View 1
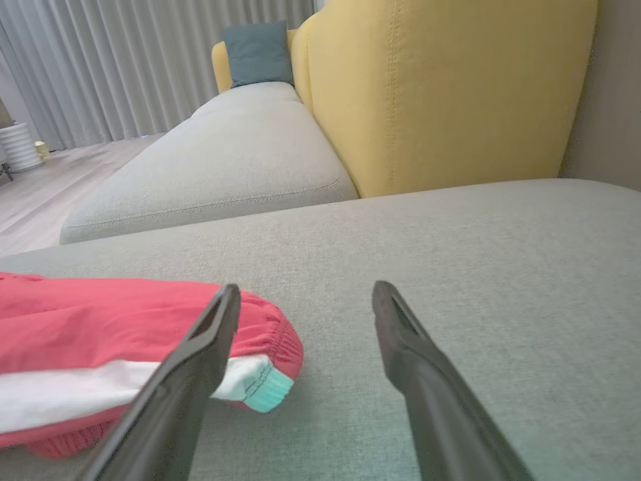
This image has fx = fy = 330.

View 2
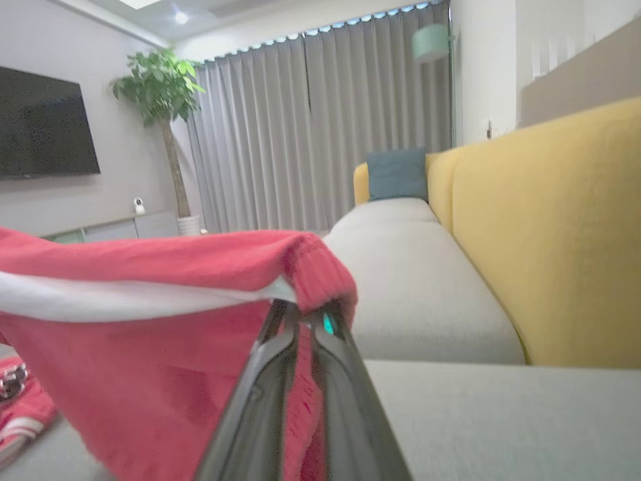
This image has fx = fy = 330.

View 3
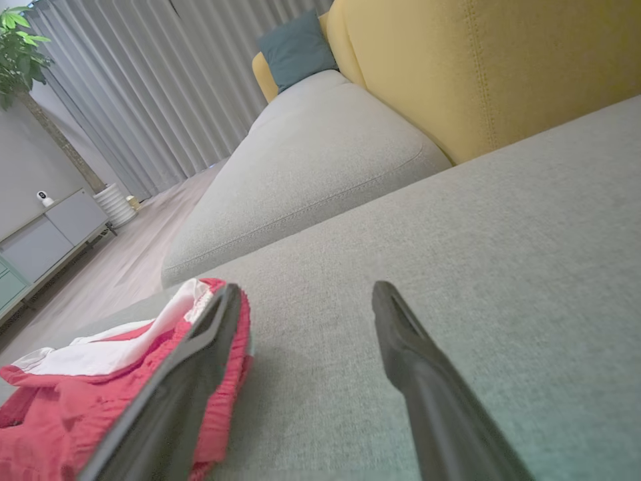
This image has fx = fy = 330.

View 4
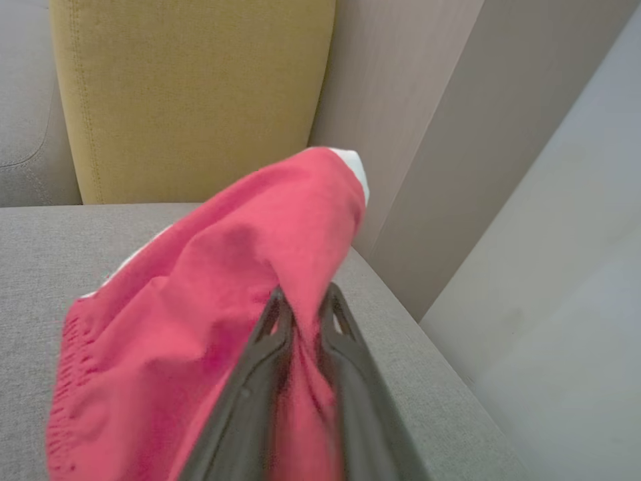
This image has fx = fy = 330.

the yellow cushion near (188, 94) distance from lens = 36.5 centimeters
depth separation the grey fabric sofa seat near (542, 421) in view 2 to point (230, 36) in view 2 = 343.6 centimeters
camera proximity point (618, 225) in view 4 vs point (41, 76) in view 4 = Point (618, 225) in view 4
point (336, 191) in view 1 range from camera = 59.5 centimeters
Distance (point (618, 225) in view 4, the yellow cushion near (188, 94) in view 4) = 50.3 centimeters
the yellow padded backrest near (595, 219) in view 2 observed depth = 44.1 centimeters
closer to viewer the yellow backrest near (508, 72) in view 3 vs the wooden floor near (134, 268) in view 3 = The yellow backrest
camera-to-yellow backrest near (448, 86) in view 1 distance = 46.2 centimeters
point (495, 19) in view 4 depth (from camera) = 29.5 centimeters
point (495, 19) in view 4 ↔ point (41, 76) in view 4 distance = 72.1 centimeters
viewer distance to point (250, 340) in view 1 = 14.3 centimeters
